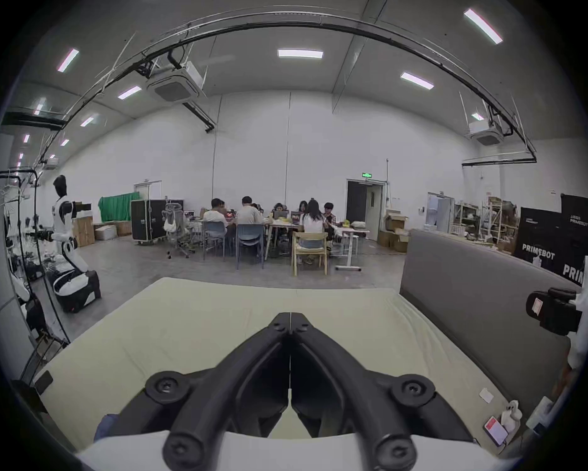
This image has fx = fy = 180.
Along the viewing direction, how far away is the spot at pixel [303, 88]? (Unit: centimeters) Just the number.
506.9
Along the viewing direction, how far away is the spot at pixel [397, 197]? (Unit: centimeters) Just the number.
594.6
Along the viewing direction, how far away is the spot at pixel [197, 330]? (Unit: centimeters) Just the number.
73.7
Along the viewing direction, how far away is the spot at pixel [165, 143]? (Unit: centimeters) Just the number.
535.9
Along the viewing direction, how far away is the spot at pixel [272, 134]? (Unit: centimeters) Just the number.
549.7
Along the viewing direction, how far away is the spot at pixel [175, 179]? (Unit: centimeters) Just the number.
563.5
